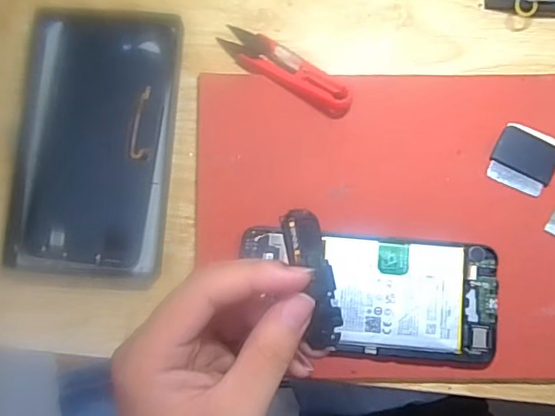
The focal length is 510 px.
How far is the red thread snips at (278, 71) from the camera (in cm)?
34.2
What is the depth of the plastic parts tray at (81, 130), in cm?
33.8
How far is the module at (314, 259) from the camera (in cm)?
24.3
